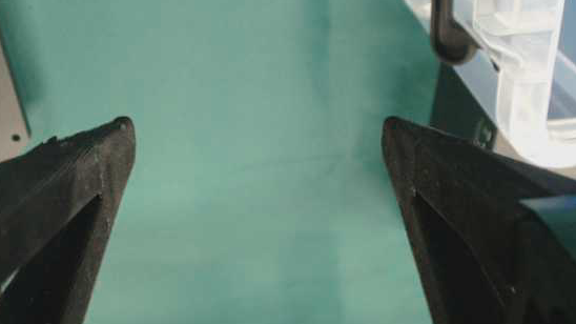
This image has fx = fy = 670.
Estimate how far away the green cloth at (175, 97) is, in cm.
41.4
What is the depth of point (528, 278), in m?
0.10
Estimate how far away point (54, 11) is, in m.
0.38
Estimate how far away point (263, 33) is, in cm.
39.4
